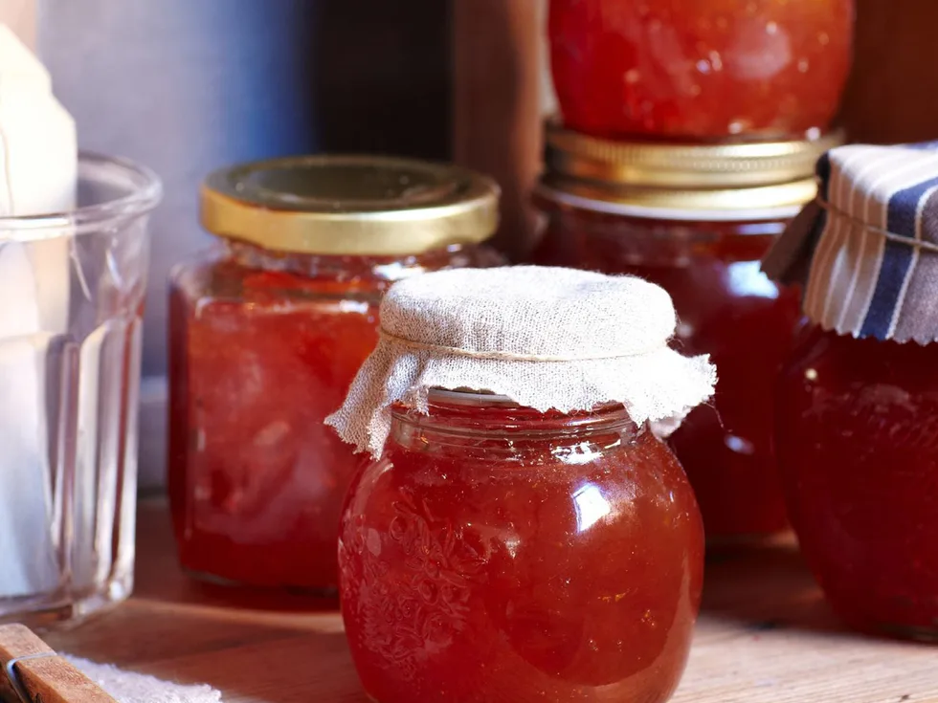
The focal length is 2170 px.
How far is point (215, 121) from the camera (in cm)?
55.3
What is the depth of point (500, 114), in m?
0.588
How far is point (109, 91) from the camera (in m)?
0.537
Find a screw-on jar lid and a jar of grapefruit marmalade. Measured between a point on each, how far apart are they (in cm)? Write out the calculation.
Screw-on jar lid: pixel (350, 204), depth ≈ 47.4 cm
Jar of grapefruit marmalade: pixel (295, 348), depth ≈ 47.1 cm
Difference across the image ≈ 3.4 cm
Depth difference = 47.4 − 47.1 = 0.3 cm
Straight-line distance = √(difference across the image² + depth difference²) = √(3.4² + 0.3²) = 3.4 cm
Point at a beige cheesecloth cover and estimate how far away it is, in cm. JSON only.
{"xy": [524, 346], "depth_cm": 40.1}
